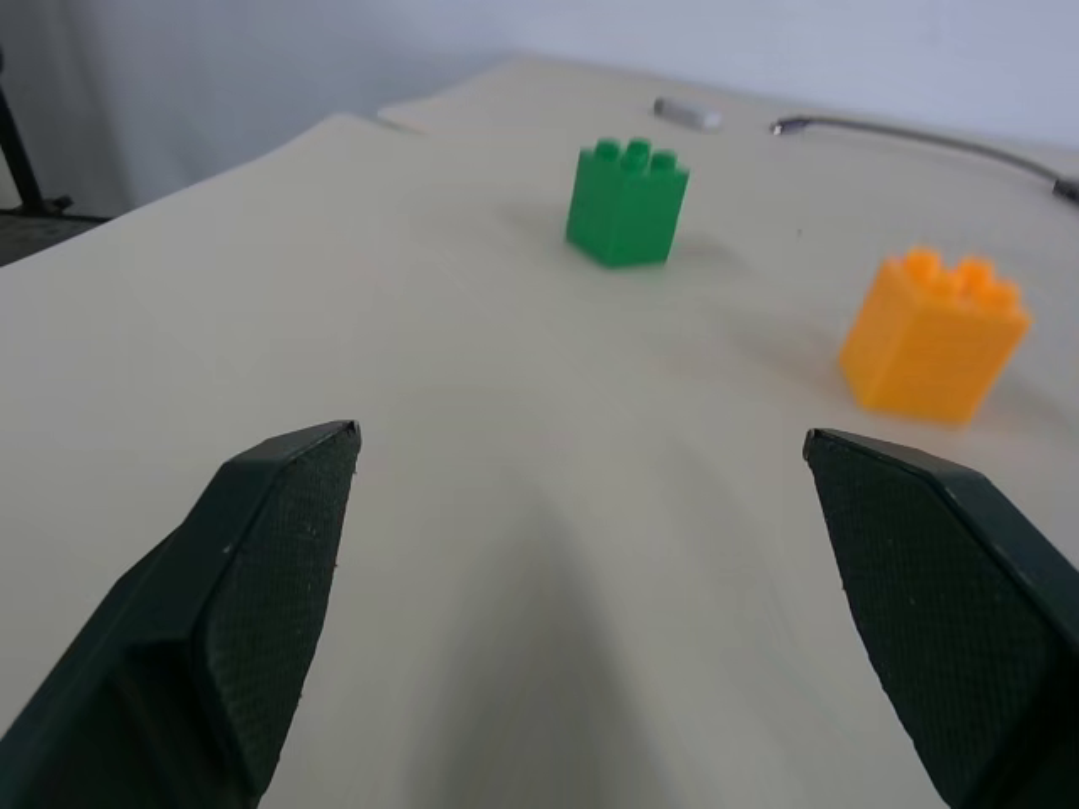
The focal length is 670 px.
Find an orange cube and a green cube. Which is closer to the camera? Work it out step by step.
Orange cube: pixel (934, 332), depth ~ 20.1 cm
Green cube: pixel (626, 204), depth ~ 26.8 cm
Comparison: 20.1 < 26.8
Closer to the camera: orange cube
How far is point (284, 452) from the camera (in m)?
0.08
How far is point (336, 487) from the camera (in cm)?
9.3
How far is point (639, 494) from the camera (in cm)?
17.0
